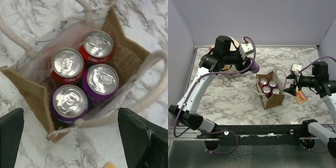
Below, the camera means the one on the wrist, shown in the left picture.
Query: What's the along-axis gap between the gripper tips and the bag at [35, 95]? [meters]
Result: I'd say 0.100 m.
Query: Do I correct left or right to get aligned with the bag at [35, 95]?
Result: Confirmed: left.
